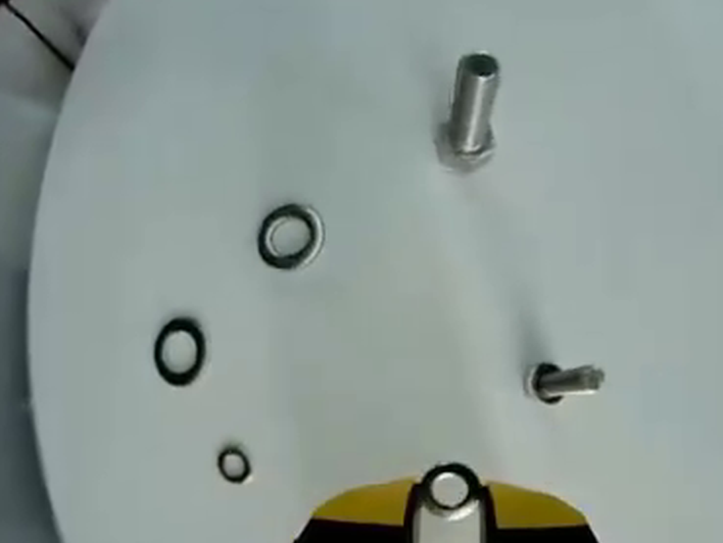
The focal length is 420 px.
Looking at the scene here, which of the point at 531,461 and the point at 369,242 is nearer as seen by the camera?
the point at 531,461

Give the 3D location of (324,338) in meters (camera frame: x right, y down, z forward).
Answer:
(-0.018, 0.031, 0.194)

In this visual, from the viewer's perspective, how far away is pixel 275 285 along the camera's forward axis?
0.20m

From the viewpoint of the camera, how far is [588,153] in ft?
0.68

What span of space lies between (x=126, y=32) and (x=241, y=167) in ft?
0.83

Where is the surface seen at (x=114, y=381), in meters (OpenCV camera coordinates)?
(-0.144, 0.058, 0.202)

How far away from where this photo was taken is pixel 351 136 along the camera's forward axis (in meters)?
0.23

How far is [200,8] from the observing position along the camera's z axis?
297mm

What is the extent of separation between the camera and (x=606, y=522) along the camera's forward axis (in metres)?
0.15

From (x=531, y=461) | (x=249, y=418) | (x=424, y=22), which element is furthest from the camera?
(x=424, y=22)

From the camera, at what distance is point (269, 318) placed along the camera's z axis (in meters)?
0.20

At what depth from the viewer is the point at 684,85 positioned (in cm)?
21.9

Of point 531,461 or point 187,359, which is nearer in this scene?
point 531,461

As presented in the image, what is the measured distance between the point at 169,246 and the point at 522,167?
201 mm

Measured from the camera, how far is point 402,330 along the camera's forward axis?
7.49 inches

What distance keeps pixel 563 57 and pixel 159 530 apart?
1.243 feet

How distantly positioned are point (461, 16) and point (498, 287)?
20.2 cm

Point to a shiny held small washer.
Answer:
(453, 491)
